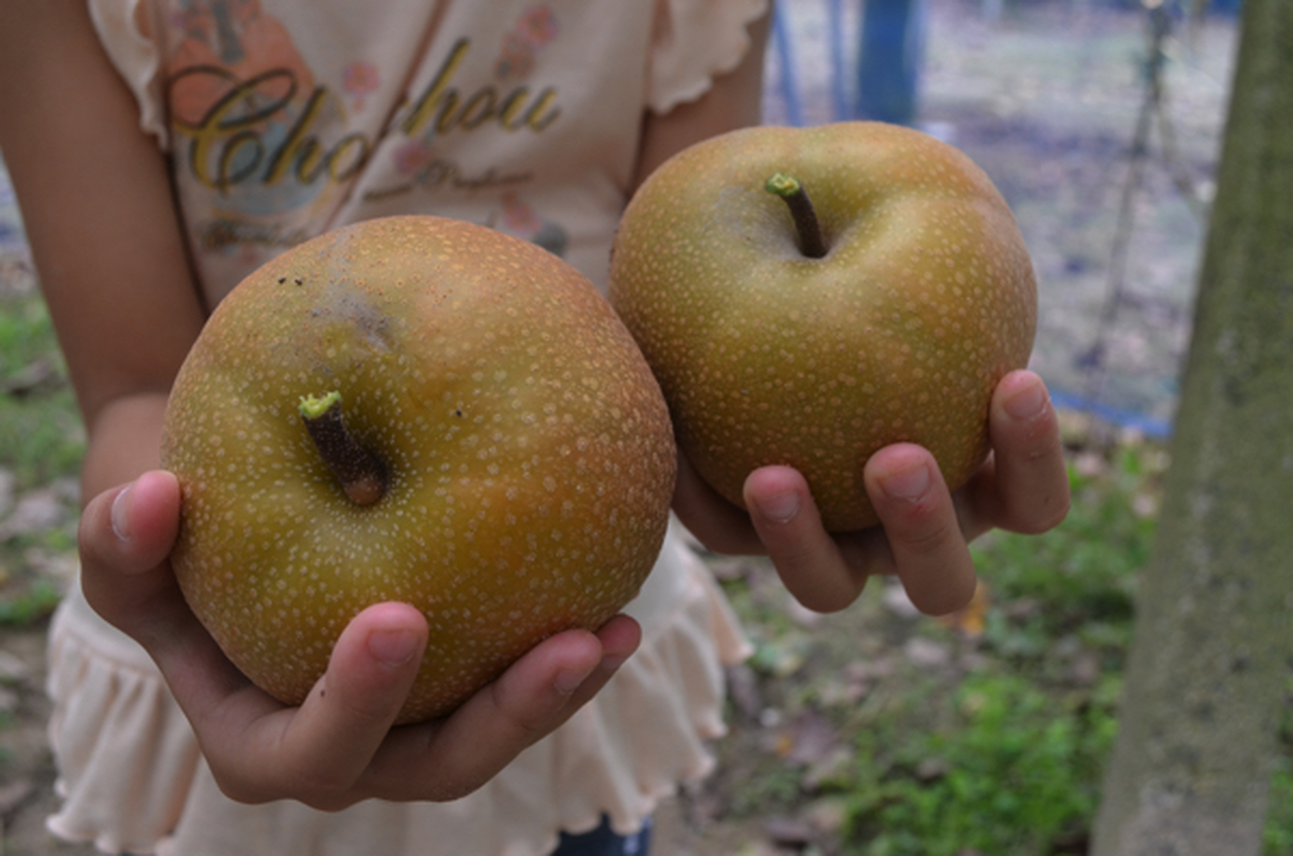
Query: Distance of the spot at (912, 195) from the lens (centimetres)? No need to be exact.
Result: 45 cm
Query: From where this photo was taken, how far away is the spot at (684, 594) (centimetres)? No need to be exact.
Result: 57 cm
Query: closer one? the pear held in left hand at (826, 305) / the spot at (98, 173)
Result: the pear held in left hand at (826, 305)
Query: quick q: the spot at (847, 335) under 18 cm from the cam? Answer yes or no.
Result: no
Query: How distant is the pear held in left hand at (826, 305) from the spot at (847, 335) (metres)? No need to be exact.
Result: 0.01 m
